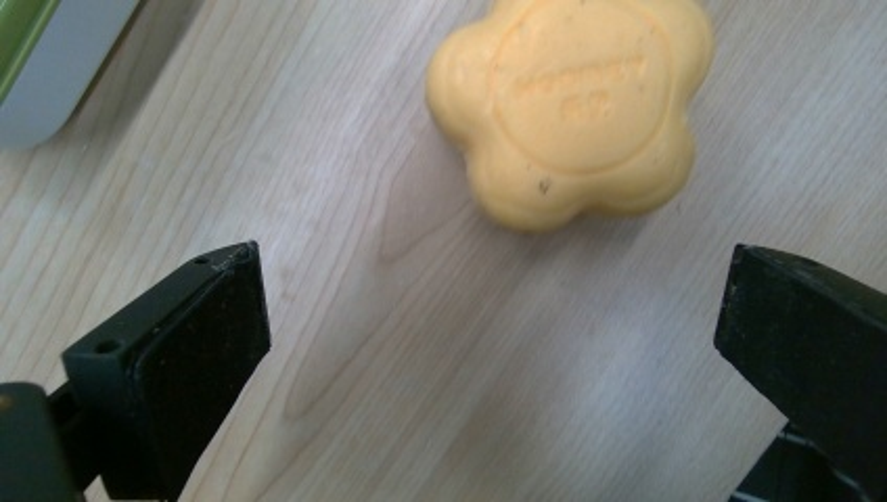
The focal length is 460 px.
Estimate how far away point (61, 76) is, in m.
0.12
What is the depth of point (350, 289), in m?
0.14
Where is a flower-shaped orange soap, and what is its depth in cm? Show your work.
Pixel: (565, 80)
Edge pixels: (434, 115), (685, 115)
Size in the image = 685 - 434 = 251 px
Physical size ≈ 5.3 cm
Depth = focal length × physical size / size in the image = 460 × 5.3 / 251 = 9.7 cm
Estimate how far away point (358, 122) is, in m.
0.13
